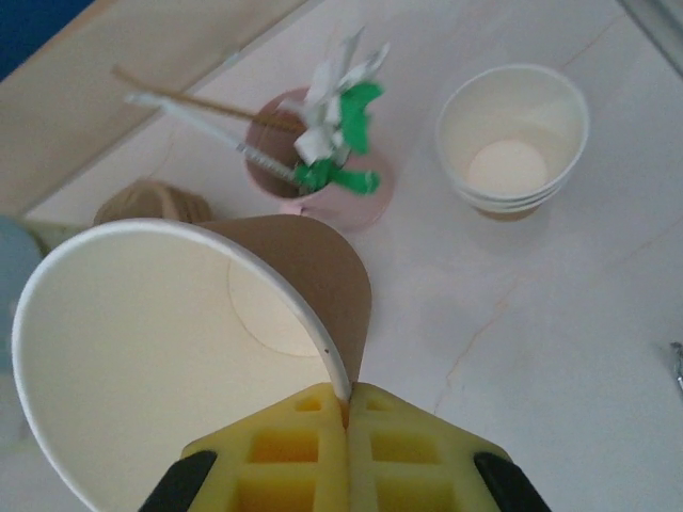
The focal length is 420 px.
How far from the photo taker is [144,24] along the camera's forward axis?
0.448 metres

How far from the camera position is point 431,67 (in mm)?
409

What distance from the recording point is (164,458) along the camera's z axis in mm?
125

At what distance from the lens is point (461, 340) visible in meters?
0.358

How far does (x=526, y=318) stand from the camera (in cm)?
34.2

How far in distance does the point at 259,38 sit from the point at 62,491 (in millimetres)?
586

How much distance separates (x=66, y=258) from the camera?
92 millimetres

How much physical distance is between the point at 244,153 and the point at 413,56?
0.213 metres

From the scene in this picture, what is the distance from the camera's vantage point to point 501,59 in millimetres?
383

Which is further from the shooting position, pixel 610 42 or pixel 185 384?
pixel 610 42

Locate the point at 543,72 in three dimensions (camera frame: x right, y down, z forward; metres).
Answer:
(0.121, -0.109, 0.247)

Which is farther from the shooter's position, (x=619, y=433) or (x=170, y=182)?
(x=170, y=182)

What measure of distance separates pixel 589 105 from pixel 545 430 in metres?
0.270

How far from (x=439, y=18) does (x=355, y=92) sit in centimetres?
27.6

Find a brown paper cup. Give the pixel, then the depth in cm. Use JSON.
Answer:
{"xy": [160, 331], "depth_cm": 14.1}

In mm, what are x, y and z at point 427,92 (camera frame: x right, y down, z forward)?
(85, -159, 405)

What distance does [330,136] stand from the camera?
216 mm

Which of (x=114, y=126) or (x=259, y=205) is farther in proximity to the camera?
(x=114, y=126)
